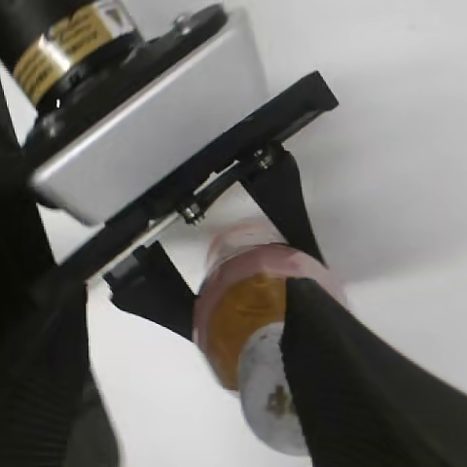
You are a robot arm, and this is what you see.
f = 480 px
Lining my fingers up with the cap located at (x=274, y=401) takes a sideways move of 0.02 m right.
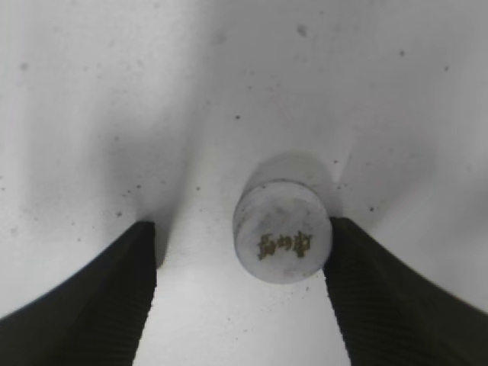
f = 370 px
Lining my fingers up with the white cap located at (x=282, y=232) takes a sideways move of 0.01 m right.
